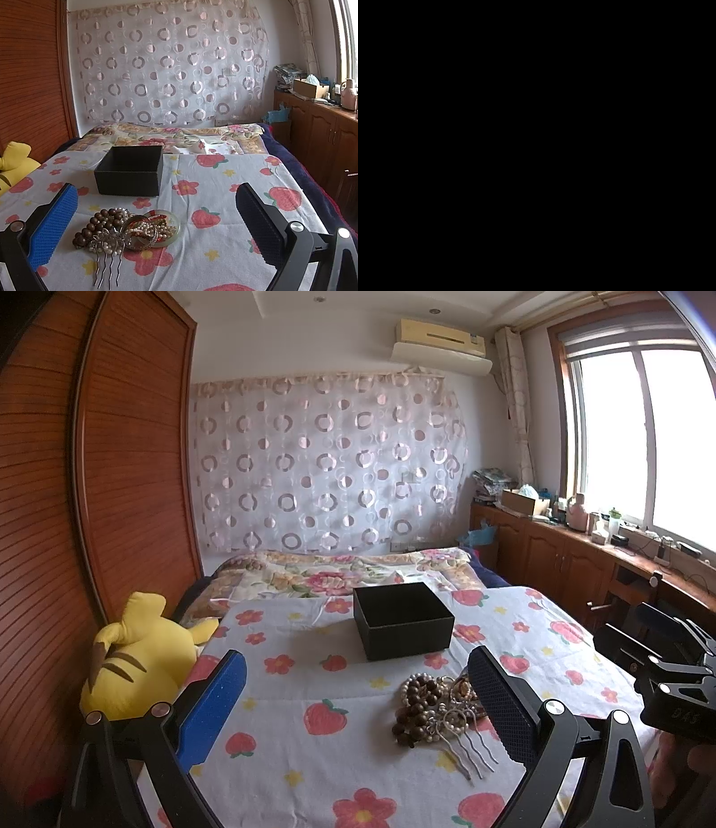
**Where along the depth axis is the metal hair comb at pixel (108, 238), counting from the camera?**
Approximately 252 millimetres

**How far does the camera sit from the floral quilt at pixel (174, 136)?**
Approximately 1427 millimetres

**Depth ordering question: the strawberry-print cloth at pixel (221, 250) in front of pixel (174, 63) relative to the camera?**
Yes

**Pixel (264, 45) nearer to the lens than pixel (199, 249)?**
No

**Which of the pale round dish at pixel (169, 229) and pixel (61, 173) is the camera farther from?**
Pixel (61, 173)

**I want to know how far pixel (112, 87) is from the camera.**
Approximately 2125 millimetres

